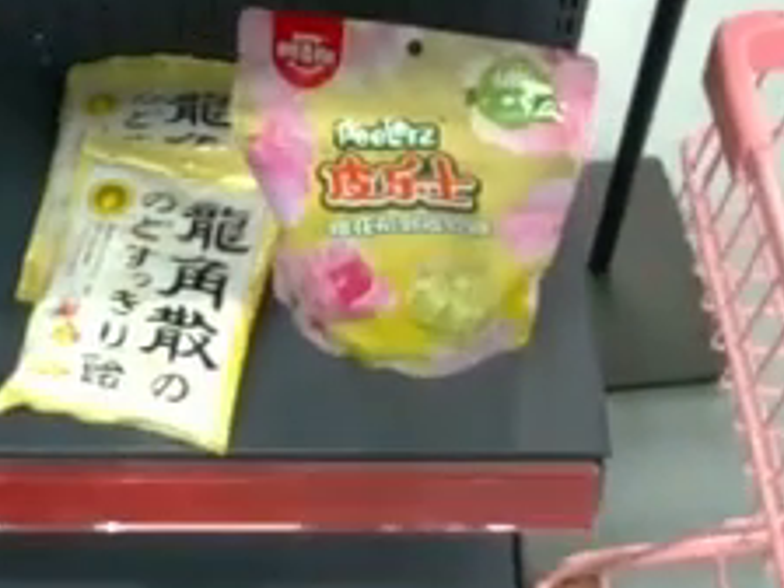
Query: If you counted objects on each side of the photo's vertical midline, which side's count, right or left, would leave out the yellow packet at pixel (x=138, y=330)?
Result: right
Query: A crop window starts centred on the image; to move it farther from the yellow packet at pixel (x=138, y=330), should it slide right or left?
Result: right
